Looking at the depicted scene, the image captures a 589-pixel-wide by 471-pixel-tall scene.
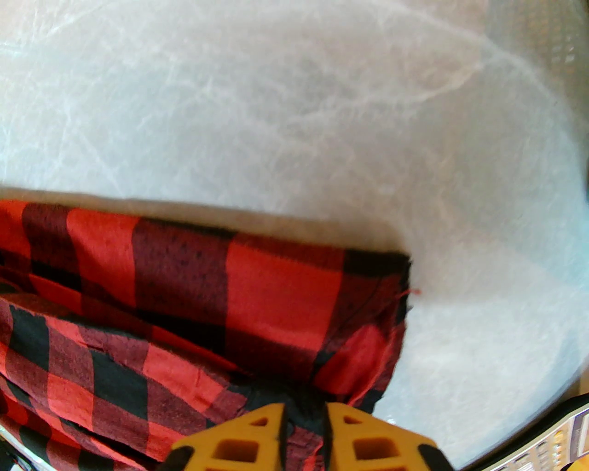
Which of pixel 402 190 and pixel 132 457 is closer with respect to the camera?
pixel 402 190

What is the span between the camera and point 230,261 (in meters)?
0.10

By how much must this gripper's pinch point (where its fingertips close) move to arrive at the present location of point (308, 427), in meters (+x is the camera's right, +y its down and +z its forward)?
(0.004, 0.026, 0.024)

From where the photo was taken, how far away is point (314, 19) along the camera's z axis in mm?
89

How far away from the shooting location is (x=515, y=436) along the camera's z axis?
13.9 cm

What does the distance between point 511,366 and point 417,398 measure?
0.188ft

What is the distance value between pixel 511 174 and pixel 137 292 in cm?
16.1

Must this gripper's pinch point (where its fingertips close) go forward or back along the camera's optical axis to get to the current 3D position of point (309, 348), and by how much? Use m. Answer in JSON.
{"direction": "forward", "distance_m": 0.024}

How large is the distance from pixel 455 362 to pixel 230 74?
0.15 metres

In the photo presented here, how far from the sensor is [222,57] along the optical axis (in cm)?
9.4

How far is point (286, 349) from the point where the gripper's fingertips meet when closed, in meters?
0.03

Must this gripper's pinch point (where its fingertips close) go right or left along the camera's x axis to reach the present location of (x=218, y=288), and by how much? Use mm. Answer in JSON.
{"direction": "left", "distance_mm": 29}

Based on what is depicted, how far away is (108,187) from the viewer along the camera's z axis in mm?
108

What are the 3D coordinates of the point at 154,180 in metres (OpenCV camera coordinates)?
(-0.053, -0.026, 0.107)

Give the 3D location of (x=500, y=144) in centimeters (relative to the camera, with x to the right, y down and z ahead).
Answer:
(8.4, -4.3, 9.8)

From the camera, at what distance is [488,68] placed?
0.09m

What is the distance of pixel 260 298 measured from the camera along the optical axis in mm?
109

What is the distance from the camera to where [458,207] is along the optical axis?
0.346 ft

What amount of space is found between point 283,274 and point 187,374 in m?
0.06

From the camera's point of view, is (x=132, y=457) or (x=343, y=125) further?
(x=132, y=457)

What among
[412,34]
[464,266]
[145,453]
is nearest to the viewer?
[412,34]

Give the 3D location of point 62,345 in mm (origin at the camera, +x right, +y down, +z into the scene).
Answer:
(-123, 51, 121)

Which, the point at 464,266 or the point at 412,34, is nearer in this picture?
the point at 412,34

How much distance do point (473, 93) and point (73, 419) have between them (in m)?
0.27

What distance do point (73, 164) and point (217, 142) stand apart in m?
0.07

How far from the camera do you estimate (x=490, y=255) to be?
0.11m

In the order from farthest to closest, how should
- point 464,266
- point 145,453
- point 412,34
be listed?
point 145,453
point 464,266
point 412,34
